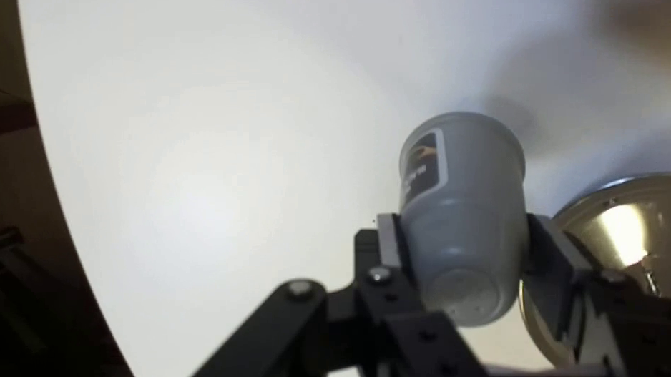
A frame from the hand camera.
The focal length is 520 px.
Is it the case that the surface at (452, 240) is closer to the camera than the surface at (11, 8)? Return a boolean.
True
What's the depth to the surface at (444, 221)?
About 15.0 cm.
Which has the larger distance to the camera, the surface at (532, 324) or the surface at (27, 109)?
The surface at (27, 109).
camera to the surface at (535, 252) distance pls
About 15.5 cm.
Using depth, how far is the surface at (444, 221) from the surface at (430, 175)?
About 2.3 cm.
